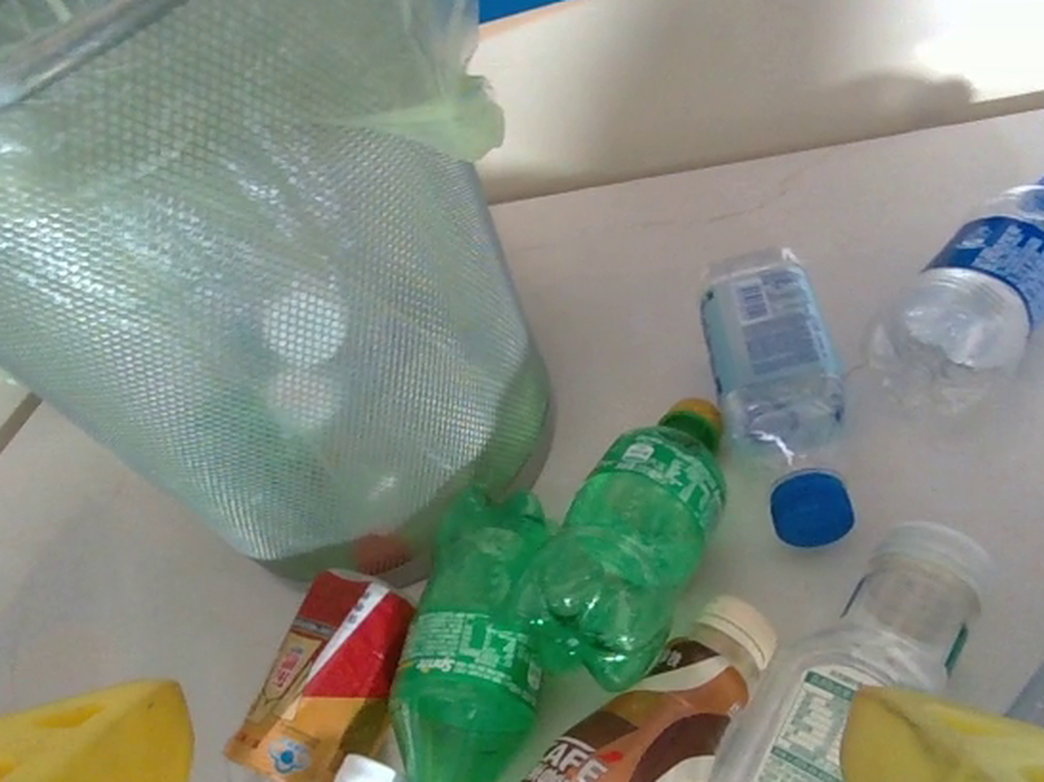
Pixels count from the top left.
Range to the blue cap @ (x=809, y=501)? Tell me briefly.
The range from the camera to the blue cap @ (x=809, y=501) is 0.311 m.
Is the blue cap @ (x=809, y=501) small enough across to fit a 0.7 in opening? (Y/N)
N
